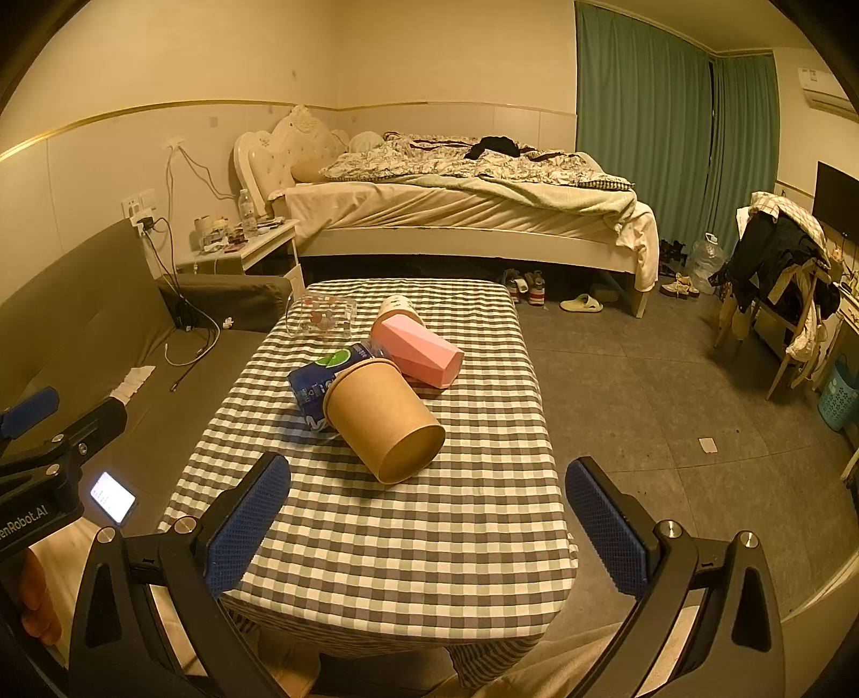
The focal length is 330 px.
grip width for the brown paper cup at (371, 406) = 0.073 m
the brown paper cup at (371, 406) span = 0.115 m
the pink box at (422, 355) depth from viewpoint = 0.367 m
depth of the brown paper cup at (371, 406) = 0.273 m
